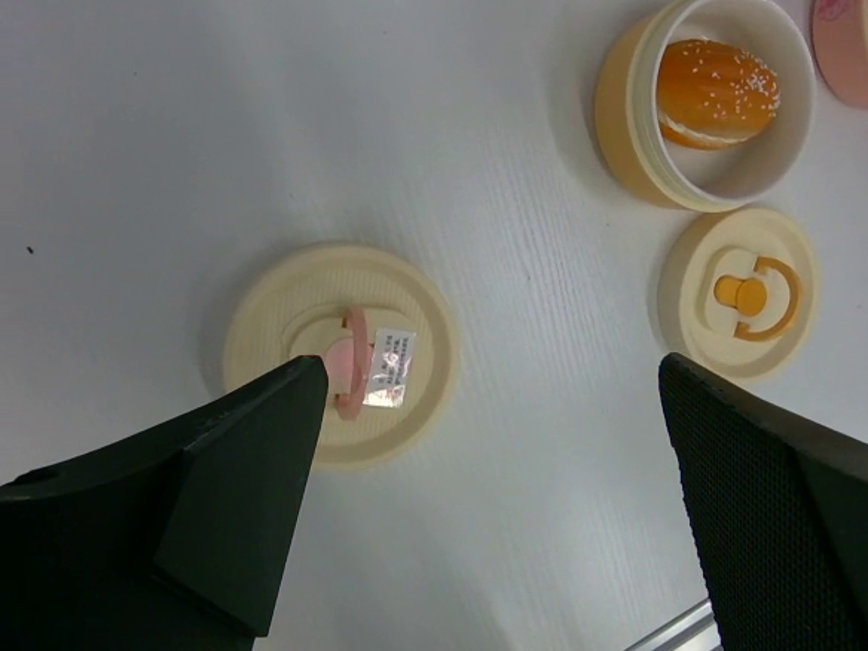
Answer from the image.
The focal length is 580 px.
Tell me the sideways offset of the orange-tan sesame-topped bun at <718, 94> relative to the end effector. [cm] 11.6 cm to the right, approximately.
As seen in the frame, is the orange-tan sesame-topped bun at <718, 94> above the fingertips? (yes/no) Yes.
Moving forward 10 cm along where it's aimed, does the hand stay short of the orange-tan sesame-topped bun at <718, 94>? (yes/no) yes
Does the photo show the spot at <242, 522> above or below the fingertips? The spot at <242, 522> appears below the fingertips in the photo.
